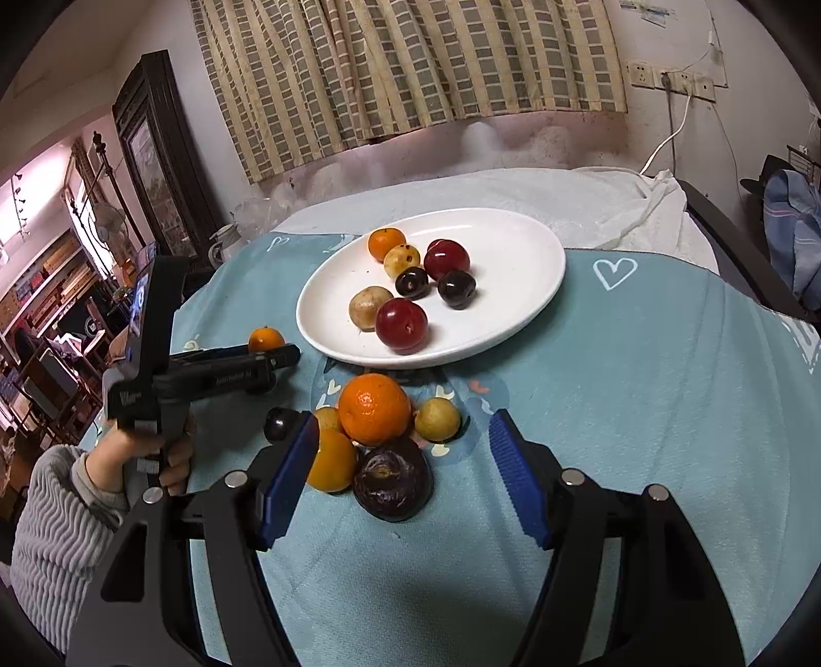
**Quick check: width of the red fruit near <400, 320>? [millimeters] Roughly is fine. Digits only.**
37

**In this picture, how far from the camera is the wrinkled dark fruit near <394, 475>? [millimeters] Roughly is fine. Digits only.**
154

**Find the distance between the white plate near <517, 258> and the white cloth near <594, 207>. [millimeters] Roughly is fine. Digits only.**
180

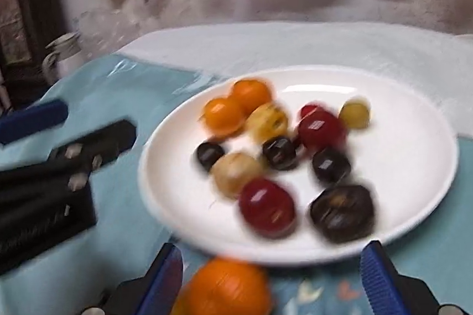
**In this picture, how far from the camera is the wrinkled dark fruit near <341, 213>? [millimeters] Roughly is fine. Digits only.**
200

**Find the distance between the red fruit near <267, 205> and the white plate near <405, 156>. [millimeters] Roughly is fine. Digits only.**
130

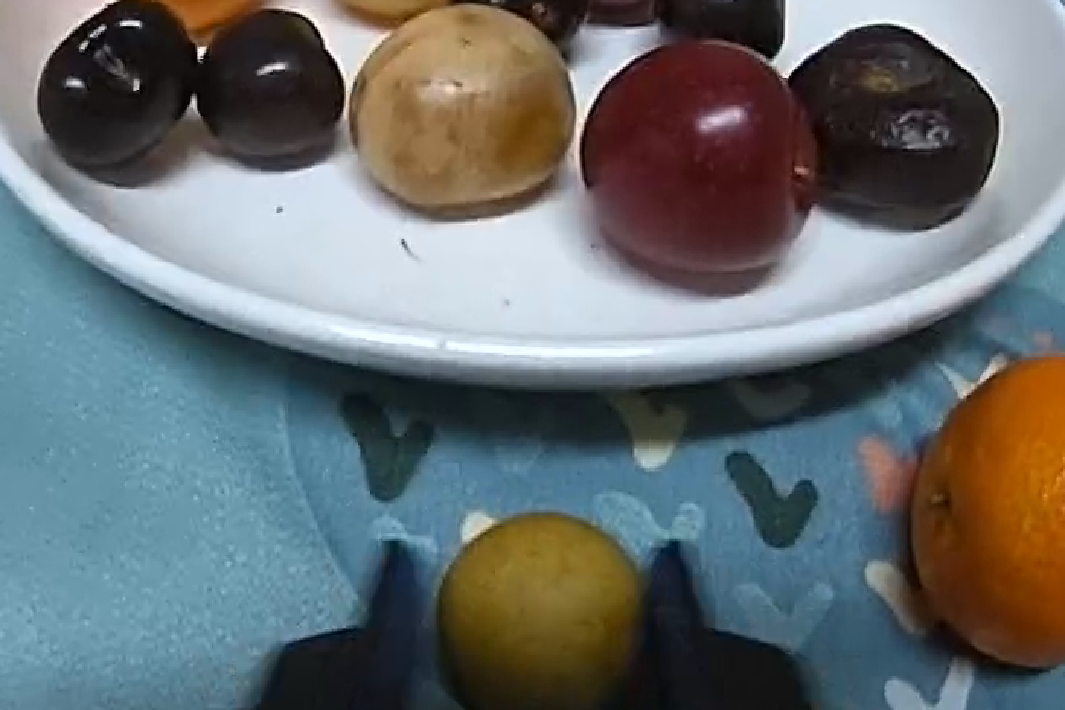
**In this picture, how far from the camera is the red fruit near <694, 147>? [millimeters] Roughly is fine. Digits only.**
139

